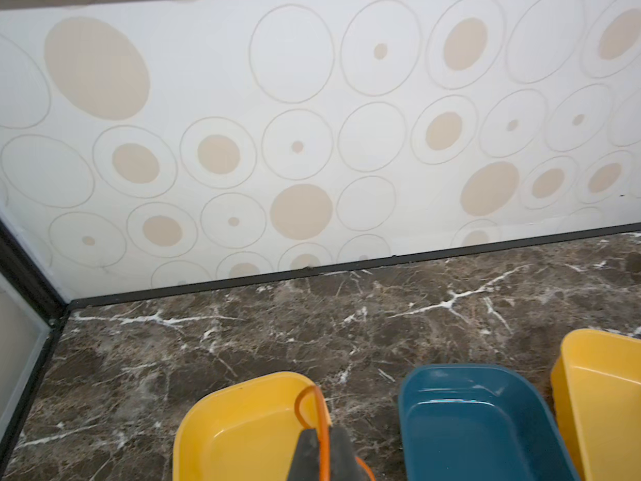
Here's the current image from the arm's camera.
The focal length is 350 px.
Looking through the camera, the yellow tray seen at (232, 450) is about 40.4 centimetres away.
The scene depth at pixel (64, 273) is 56.8 centimetres.
The camera's distance to pixel (499, 83) comes out to 49.0 centimetres.
The difference in camera distance, pixel (404, 296) minus pixel (118, 382), is 9.5 centimetres.
Pixel (30, 277) sits 53.0 centimetres from the camera.
